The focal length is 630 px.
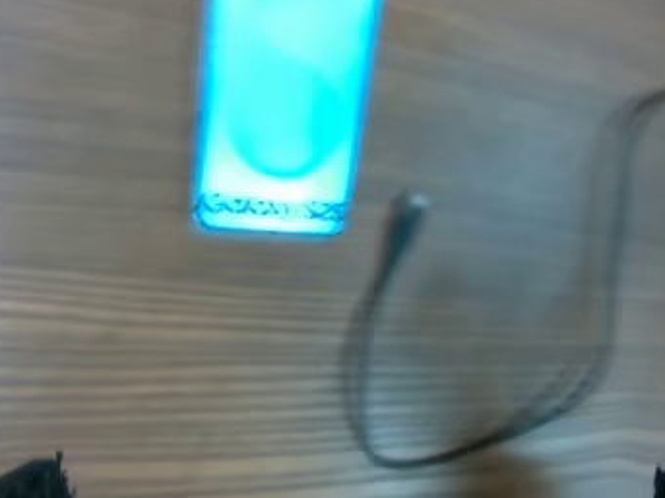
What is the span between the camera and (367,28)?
28.0cm

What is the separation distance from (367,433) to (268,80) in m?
0.198

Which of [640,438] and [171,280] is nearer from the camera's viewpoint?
[171,280]

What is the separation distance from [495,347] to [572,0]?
0.194 meters

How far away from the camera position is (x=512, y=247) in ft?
1.147

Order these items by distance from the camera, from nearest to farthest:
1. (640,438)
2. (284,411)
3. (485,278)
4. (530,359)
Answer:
(284,411) → (485,278) → (530,359) → (640,438)

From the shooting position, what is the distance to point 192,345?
301 millimetres

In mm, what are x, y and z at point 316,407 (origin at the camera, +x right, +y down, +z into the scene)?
(-8, 85, 334)

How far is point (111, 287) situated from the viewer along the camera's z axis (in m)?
0.280

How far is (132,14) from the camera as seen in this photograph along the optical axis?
0.255 m

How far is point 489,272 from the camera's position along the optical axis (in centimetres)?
34.9

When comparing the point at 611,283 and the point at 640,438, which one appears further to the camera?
the point at 640,438

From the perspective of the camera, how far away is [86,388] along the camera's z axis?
28.9cm

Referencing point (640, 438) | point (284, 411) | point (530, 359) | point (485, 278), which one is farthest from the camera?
point (640, 438)

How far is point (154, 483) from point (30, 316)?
10.5 centimetres

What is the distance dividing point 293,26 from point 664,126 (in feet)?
0.772

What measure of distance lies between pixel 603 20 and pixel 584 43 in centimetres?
1.7

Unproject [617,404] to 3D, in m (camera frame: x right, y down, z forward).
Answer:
(0.198, 0.108, 0.419)

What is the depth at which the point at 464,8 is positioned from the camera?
0.988 feet

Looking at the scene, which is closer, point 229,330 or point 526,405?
point 229,330

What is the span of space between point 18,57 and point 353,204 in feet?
0.497

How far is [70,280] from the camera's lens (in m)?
0.274

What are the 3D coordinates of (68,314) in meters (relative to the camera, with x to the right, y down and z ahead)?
(-0.113, 0.029, 0.277)
